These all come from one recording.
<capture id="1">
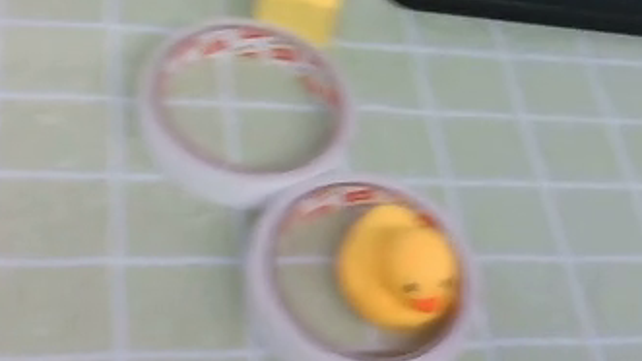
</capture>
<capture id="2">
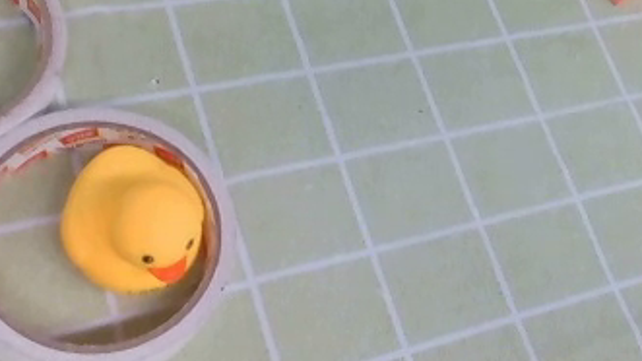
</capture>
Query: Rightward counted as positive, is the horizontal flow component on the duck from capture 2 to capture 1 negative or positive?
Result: positive
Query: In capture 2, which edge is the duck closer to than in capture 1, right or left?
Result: left
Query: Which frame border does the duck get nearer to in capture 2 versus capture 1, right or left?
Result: left
